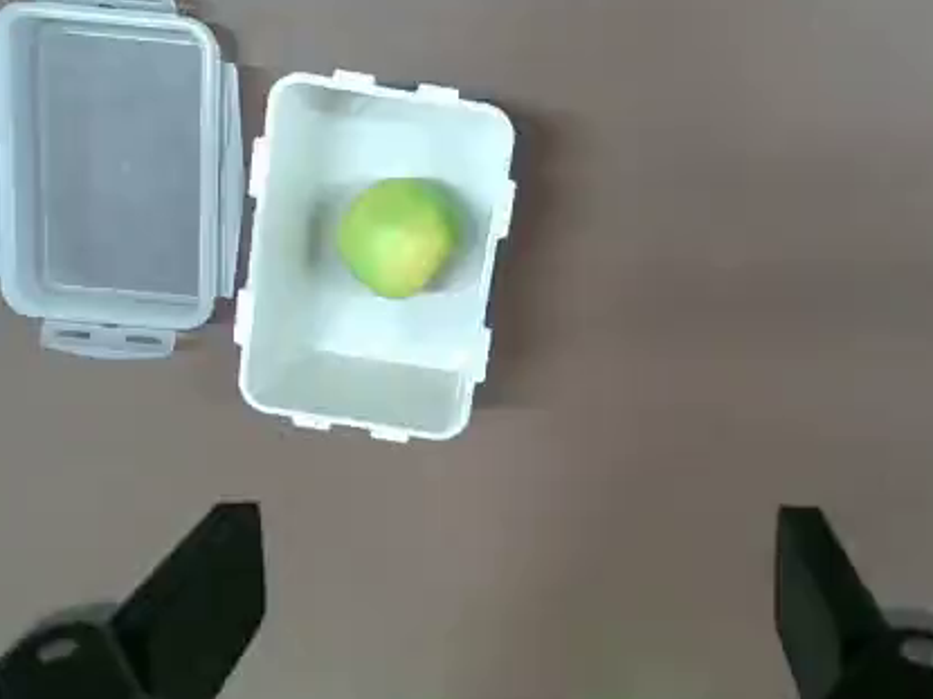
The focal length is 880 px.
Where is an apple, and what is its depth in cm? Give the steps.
Pixel: (399, 230)
Opposite edges: (356, 277), (443, 190)
Apparent size = √((443 - 356)² + (277 - 190)²) = 123 px
Real size ≈ 8.5 cm
Depth = focal length · real size / apparent size = 880 · 8.5 / 123 = 60.8 cm
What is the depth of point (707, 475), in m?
0.685
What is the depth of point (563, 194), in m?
0.640
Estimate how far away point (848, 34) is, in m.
0.621
